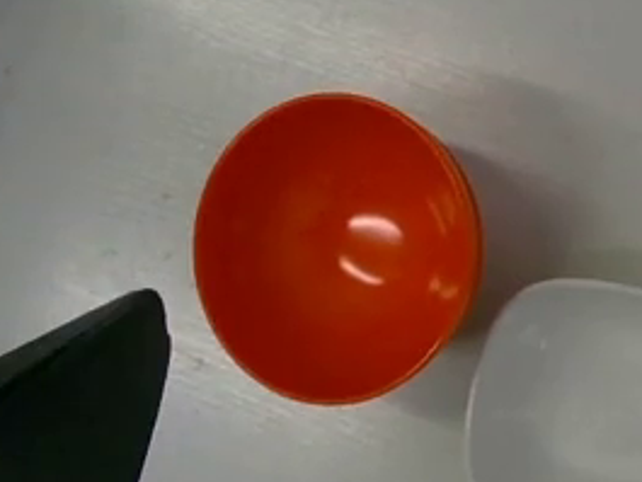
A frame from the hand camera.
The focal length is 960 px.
[request] is the surface at (308, 32) nearer to camera compared to the surface at (318, 374)
(yes/no)
[reply] no
[request] What depth would a depth sensor at the camera report for the surface at (434, 449)?
[reply] approximately 16.3 inches
[request] Tell me how far into the scene the surface at (316, 449) sits, measured from the camera.
[reply] approximately 17.1 inches
